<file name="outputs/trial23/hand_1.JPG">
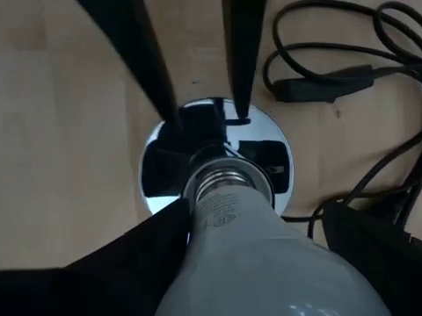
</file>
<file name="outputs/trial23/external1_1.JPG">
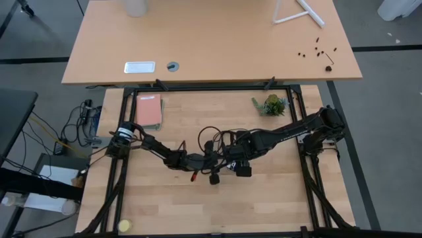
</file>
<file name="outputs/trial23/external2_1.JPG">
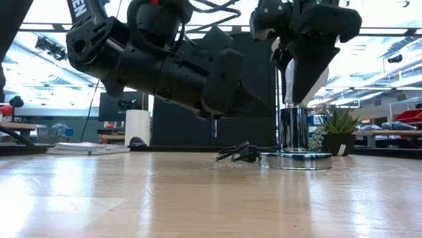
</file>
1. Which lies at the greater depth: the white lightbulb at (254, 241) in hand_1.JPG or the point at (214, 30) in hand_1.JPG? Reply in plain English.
The point at (214, 30) in hand_1.JPG lies farther out.
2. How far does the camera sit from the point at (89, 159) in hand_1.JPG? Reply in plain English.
Roughly 7.7 in from the viewpoint.
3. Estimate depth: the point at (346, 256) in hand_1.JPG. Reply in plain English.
I'd say 3.3 in.
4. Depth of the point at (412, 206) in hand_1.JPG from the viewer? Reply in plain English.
I'd estimate 8.4 in.
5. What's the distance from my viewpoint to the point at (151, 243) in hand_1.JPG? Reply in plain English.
Around 2.8 in.
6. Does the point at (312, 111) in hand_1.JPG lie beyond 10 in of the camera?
no
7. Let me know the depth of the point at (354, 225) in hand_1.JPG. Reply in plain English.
The point at (354, 225) in hand_1.JPG sits about 3.2 in away.
